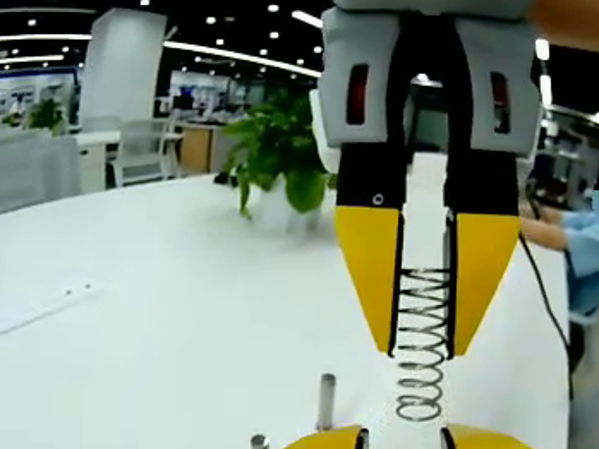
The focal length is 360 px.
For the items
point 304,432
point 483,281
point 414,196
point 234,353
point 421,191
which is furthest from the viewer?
point 421,191

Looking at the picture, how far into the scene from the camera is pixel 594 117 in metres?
4.058

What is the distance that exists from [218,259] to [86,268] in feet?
0.780

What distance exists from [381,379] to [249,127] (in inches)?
23.75

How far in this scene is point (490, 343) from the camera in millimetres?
407

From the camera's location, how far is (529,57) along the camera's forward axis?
10.7cm

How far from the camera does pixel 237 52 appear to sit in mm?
6045

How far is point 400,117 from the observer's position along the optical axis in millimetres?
124

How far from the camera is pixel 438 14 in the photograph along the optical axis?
120mm

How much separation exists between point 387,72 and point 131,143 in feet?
10.322

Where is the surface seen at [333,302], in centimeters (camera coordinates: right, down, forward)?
(4.7, 10.9, 50.0)

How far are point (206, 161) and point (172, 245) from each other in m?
4.109

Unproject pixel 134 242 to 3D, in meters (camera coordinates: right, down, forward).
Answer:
(-0.324, 0.027, 0.657)

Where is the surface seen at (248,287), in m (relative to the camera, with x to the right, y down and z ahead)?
(-0.077, 0.089, 0.526)

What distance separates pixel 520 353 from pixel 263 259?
43.4cm

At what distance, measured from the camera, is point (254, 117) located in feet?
2.514

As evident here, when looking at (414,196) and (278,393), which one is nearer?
(278,393)

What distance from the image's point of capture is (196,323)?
0.424 meters

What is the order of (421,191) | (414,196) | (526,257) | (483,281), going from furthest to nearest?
(421,191) → (414,196) → (526,257) → (483,281)

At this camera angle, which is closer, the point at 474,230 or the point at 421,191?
the point at 474,230

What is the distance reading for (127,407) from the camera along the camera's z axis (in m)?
0.281

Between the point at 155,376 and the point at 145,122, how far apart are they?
117.26 inches

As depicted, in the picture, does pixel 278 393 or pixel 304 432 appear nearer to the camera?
pixel 304 432
